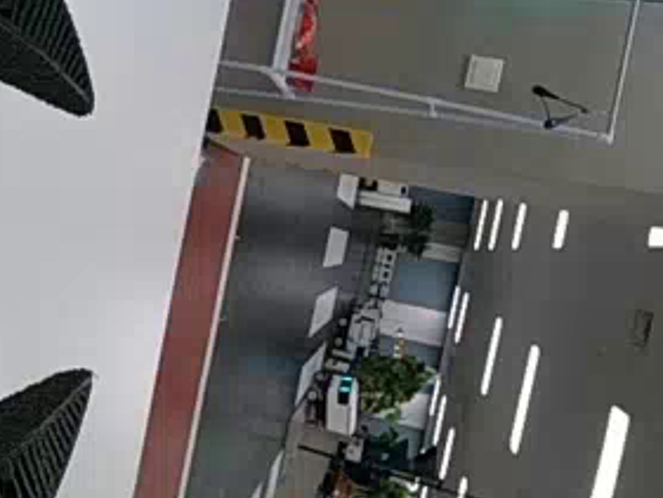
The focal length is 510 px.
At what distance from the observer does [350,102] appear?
189.3 cm

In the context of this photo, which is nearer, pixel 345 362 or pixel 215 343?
pixel 215 343

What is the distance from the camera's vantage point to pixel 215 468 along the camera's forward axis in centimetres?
382.6

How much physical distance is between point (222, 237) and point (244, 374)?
1.49m

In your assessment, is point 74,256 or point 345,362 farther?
point 345,362

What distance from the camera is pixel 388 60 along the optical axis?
199.3 cm

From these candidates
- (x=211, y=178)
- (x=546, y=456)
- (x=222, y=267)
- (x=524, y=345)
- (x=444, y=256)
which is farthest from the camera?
(x=444, y=256)

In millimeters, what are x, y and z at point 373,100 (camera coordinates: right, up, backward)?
(156, 563, -1940)

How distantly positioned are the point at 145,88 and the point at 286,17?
4.870 ft

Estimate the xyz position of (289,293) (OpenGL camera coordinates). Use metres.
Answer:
(-0.431, -0.442, -5.059)

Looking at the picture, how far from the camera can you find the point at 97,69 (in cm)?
31.5

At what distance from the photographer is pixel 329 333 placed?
850.0 cm

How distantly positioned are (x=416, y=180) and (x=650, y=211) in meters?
0.97

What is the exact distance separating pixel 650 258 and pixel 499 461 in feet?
12.88

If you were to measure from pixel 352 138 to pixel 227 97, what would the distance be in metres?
0.54

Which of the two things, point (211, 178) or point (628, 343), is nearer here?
point (211, 178)

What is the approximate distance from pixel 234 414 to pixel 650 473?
2.82m

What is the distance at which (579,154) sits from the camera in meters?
1.89

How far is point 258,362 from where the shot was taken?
4431 mm

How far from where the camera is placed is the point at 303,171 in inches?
182.83

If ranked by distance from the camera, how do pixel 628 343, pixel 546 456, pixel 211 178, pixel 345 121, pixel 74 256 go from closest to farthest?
pixel 74 256 < pixel 345 121 < pixel 211 178 < pixel 628 343 < pixel 546 456

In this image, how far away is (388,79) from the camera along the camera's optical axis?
1992 mm

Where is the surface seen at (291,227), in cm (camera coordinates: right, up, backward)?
(-37.1, 19.2, -459.3)
